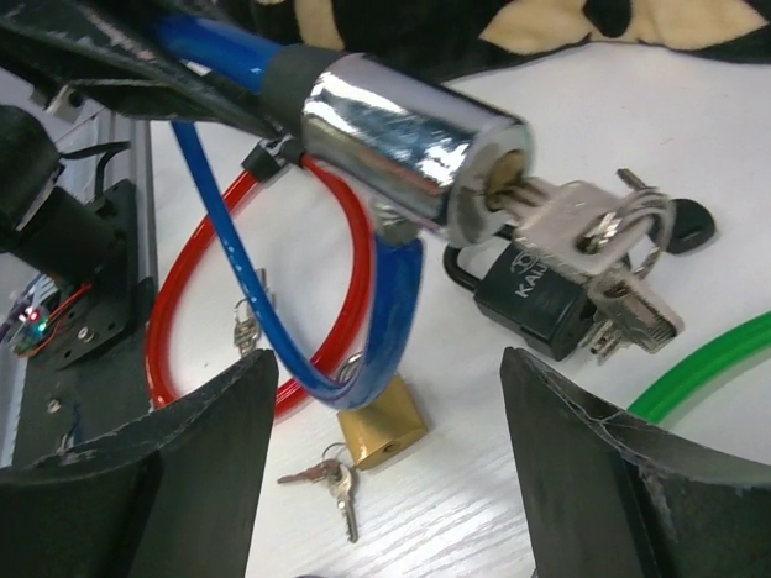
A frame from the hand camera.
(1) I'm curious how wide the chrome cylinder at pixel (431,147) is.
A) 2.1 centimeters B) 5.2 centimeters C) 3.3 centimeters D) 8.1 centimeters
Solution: A
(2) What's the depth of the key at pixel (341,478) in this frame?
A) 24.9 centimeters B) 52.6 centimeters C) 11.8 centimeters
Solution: A
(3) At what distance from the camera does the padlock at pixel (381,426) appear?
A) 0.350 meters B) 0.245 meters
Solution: B
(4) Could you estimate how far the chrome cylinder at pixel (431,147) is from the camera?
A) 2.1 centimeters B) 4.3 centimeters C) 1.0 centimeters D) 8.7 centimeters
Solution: D
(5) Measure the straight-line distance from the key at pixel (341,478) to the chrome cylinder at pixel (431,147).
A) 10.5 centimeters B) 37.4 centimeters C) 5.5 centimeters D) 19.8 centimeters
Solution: D
